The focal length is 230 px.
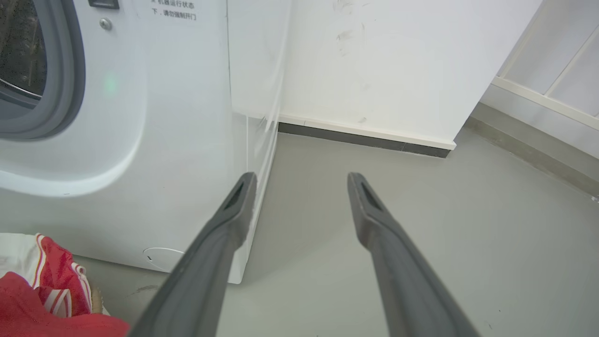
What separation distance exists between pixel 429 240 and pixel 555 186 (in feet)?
2.384

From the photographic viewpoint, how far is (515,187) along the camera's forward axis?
0.838m

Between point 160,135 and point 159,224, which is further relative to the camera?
point 159,224

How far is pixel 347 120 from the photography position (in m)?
0.871

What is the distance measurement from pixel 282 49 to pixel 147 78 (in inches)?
17.49

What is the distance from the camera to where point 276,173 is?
2.458 feet

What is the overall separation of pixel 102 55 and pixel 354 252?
0.577 m

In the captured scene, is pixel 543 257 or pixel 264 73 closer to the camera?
pixel 264 73

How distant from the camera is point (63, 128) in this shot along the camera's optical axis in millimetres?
253

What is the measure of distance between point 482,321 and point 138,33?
0.741 meters

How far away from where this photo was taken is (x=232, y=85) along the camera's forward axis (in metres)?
0.194

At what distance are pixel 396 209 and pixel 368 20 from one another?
56.2 centimetres

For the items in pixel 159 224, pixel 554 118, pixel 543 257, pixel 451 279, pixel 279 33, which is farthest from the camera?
pixel 554 118

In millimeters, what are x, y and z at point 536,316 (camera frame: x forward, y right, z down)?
(490, 546, 345)

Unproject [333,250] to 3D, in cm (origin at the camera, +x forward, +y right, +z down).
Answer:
(56.5, 8.5, 20.7)

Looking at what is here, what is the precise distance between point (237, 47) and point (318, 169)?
2.025 feet

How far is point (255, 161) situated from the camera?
39.8cm

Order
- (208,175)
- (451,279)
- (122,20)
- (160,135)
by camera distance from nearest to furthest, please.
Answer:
(122,20)
(160,135)
(208,175)
(451,279)

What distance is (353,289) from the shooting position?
1.642 feet

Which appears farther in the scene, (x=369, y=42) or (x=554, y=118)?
(x=554, y=118)

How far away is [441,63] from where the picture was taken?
0.712 meters

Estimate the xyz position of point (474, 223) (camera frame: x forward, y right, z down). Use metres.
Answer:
(0.684, 0.533, 0.172)

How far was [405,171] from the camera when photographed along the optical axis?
32.75 inches
